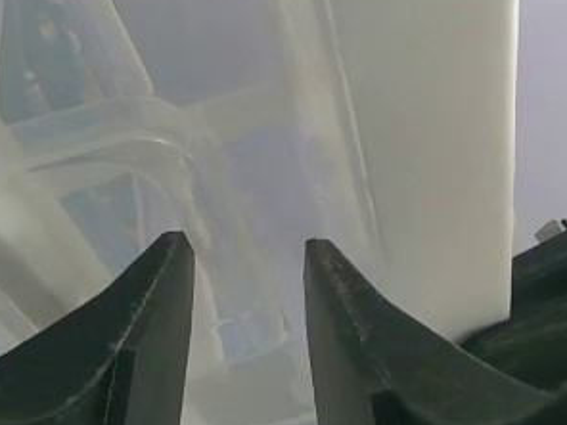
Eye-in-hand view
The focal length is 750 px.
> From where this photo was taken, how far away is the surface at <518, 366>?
18.5cm.
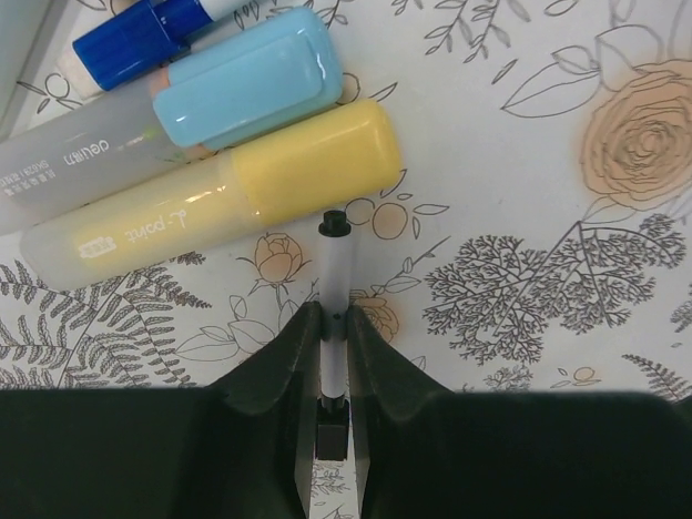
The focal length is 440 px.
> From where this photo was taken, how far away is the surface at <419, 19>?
11.0cm.
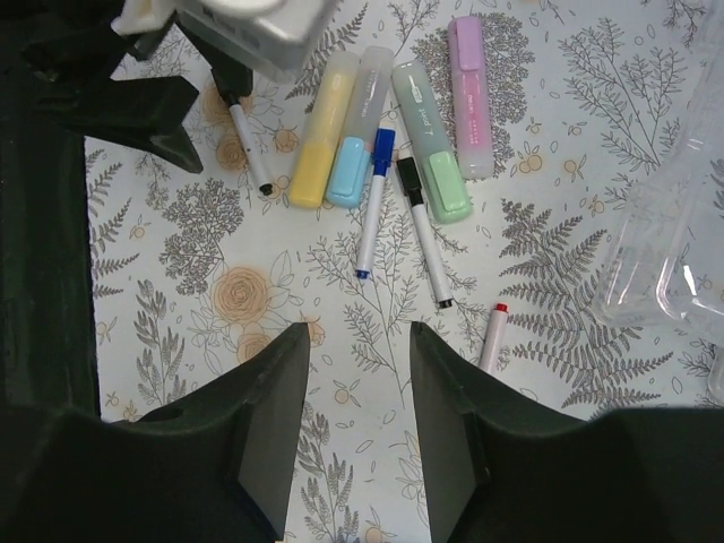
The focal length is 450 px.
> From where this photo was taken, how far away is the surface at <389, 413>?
29.0cm.
